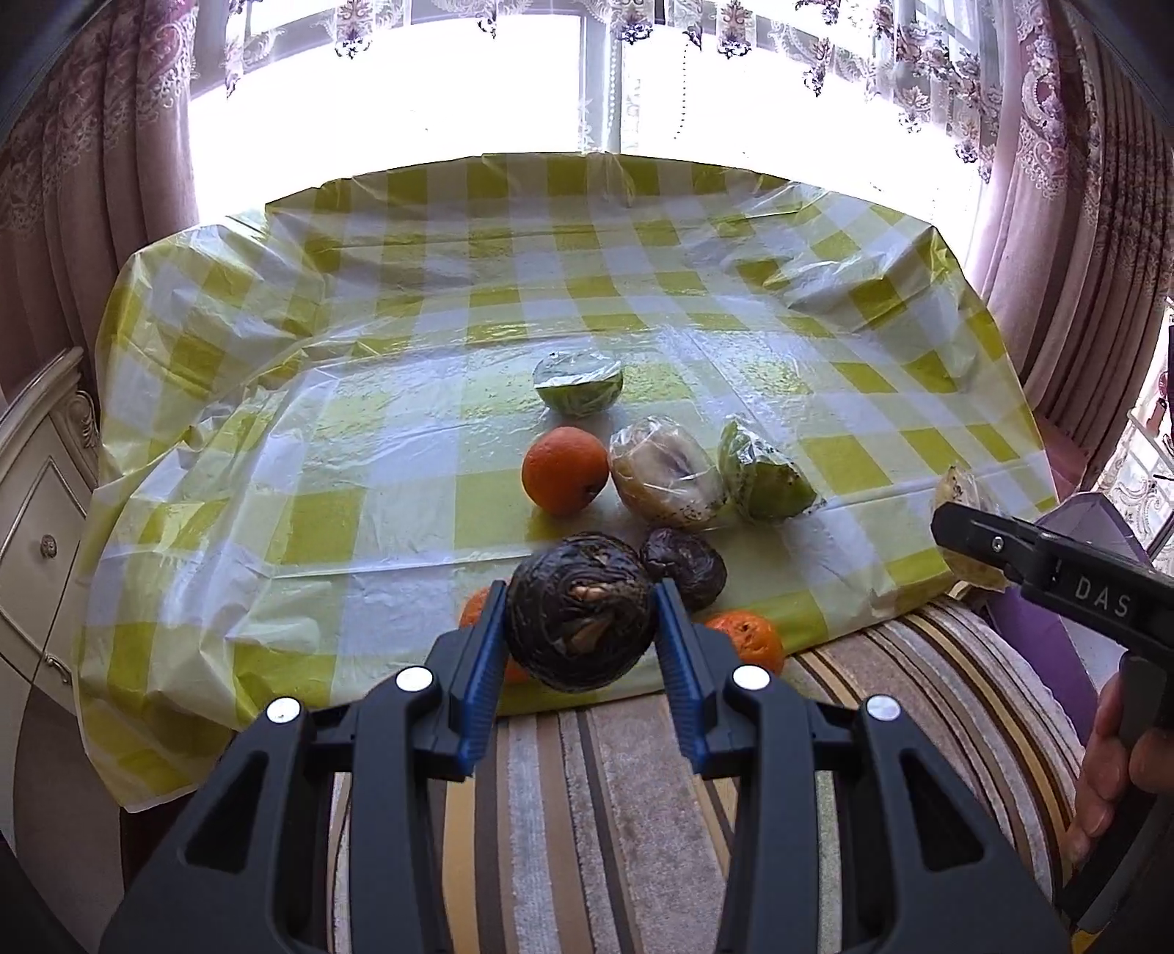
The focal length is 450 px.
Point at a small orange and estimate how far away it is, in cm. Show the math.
Position in the image: (564, 468)
Edge pixels: (533, 501), (596, 438)
Apparent size = √((596 - 533)² + (501 - 438)²) = 89 px
Physical size ≈ 4.3 cm
Depth = focal length · physical size / apparent size = 450 · 4.3 / 89 = 21.7 cm
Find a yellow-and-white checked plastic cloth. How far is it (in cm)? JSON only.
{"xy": [323, 412], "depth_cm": 30.8}
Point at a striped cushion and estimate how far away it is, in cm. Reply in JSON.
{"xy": [585, 839], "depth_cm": 11.0}
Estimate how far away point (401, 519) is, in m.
0.233
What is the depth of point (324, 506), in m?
0.237
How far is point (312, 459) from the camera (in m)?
0.267
